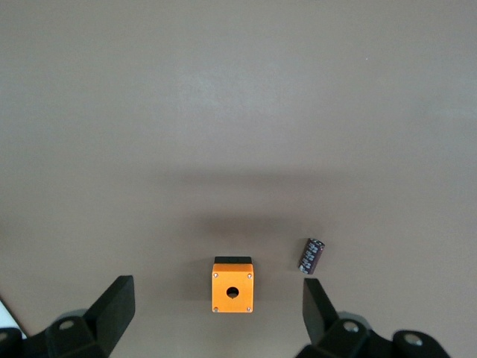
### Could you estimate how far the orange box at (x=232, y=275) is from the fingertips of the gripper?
The gap between the jaw tips and the orange box at (x=232, y=275) is about 13.9 in.

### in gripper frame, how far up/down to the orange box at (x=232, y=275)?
In the gripper's own frame, the vertical correction needed to align with the orange box at (x=232, y=275) is 5.7 in down.

